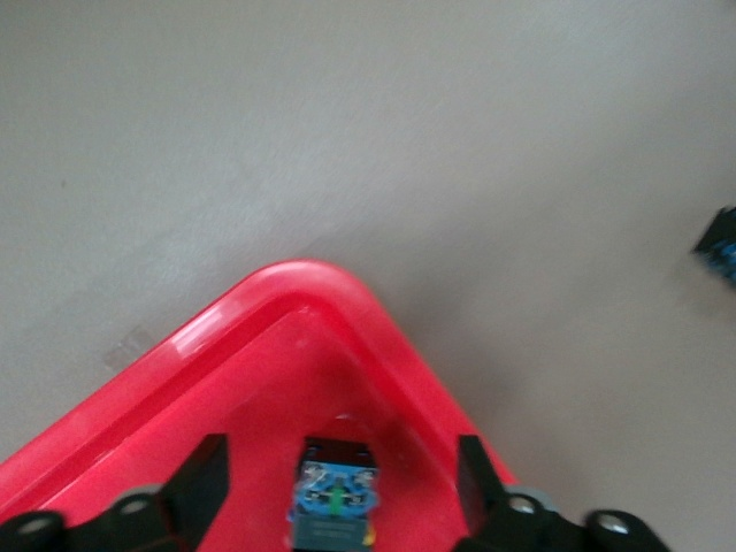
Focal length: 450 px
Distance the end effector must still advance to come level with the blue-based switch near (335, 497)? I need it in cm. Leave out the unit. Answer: 2.7
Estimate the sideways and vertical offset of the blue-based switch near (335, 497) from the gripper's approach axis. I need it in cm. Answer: 0.6 to the left and 3.5 down
